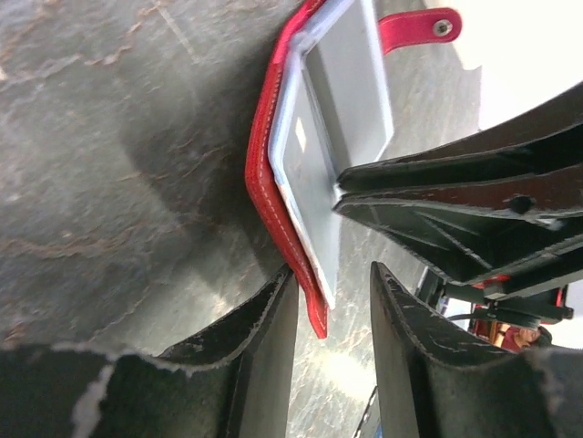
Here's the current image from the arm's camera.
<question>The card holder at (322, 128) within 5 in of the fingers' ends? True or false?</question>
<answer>True.</answer>
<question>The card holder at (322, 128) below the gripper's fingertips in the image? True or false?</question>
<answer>False.</answer>
